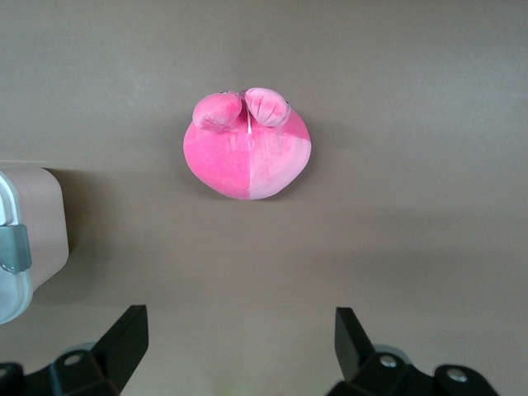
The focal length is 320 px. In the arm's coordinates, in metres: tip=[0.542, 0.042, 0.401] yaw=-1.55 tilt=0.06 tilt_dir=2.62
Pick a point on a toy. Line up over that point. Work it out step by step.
Toy: pixel (248, 144)
Going straight down, the gripper lands at: (264, 195)
Error right in the picture ≈ -0.015 m
Error up in the picture ≈ 0.087 m
Picture right, in the arm's axes = (cos(yaw), sin(yaw)) = (cos(-1.55), sin(-1.55)) = (0.021, -1.000)
Picture up, in the arm's axes = (-sin(yaw), cos(yaw)) = (1.000, 0.021)
Move = error right · picture right + error up · picture up = -0.015 · (0.021, -1.000) + 0.087 · (1.000, 0.021) = (0.087, 0.017) m
Target = tip + move = (0.542, 0.042) + (0.087, 0.017) = (0.629, 0.059) m
Length of the move = √(0.087² + 0.017²) = 0.089 m
Lined up before moving (within 0.02 m)? 0.089 ≥ 0.02, so no
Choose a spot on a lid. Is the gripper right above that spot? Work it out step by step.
Lid: pixel (15, 255)
Going straight down, the gripper lands at: (264, 195)
Error right in the picture ≈ -0.331 m
Error up in the picture ≈ -0.055 m
Picture right, in the arm's axes = (cos(yaw), sin(yaw)) = (cos(-1.55), sin(-1.55)) = (0.021, -1.000)
Picture up, in the arm's axes = (-sin(yaw), cos(yaw)) = (1.000, 0.021)
Move = error right · picture right + error up · picture up = -0.331 · (0.021, -1.000) + (-0.055) · (1.000, 0.021) = (-0.062, 0.330) m
Target = tip + move = (0.542, 0.042) + (-0.062, 0.330) = (0.480, 0.372) m
Length of the move = √((-0.062)² + 0.330²) = 0.336 m
Lined up (within 0.02 m)? 0.336 ≥ 0.02, so no
